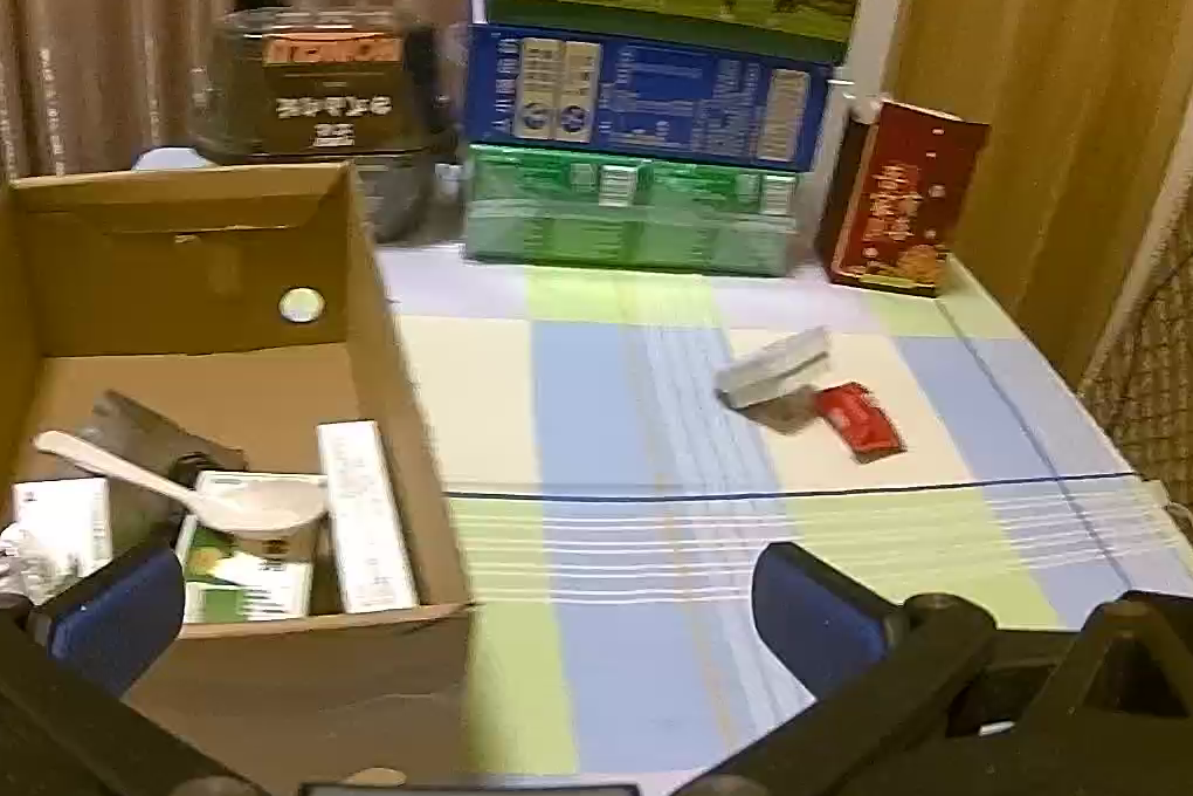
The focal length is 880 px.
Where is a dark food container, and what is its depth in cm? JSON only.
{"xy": [301, 87], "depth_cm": 60.5}
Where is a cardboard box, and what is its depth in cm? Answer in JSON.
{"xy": [145, 287], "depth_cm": 52.1}
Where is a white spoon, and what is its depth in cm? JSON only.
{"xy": [268, 509], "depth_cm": 35.7}
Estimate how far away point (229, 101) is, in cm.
60.6
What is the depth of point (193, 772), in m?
0.063
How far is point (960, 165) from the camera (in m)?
0.616
